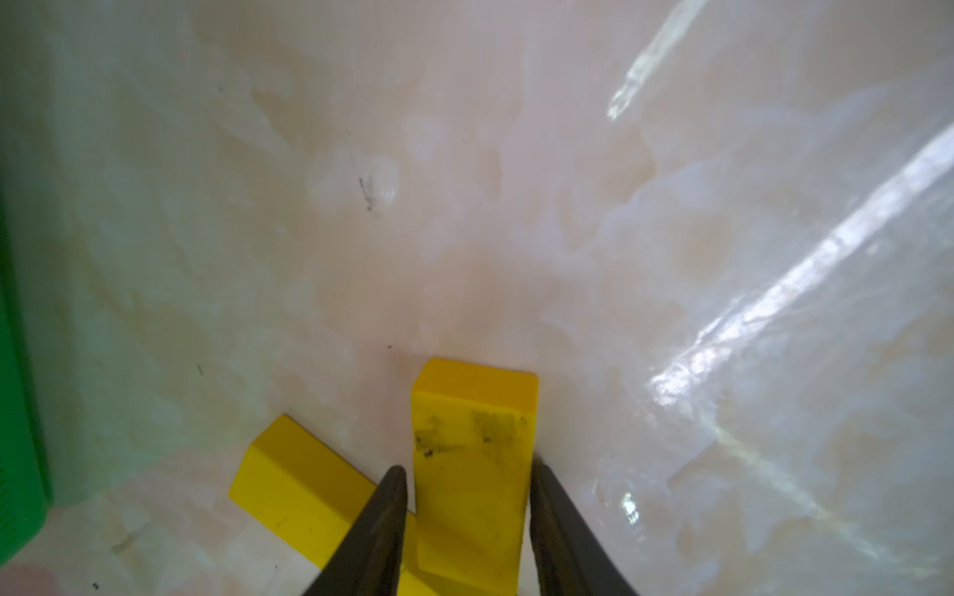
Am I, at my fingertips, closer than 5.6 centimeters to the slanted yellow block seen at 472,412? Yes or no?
Yes.
